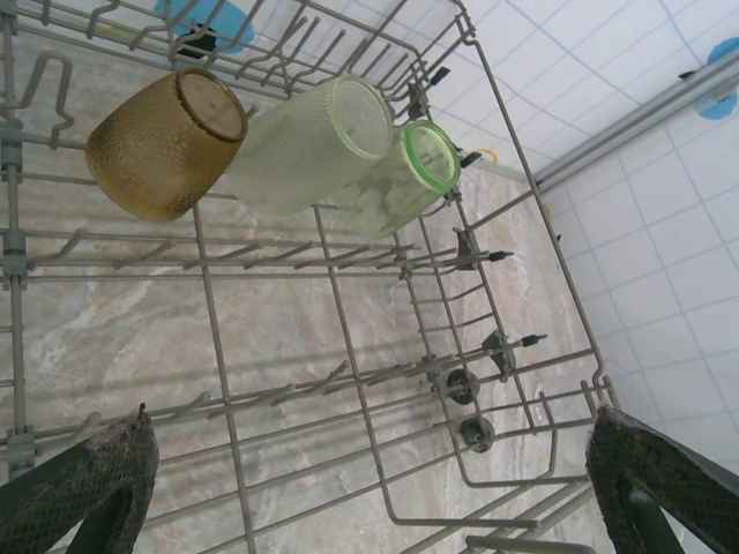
Which way should the wrist camera pan, right or left, to bring the amber-brown tumbler to the middle of the image? Answer: left
Is the amber-brown tumbler closer to the image's right edge than to its left edge? Answer: no
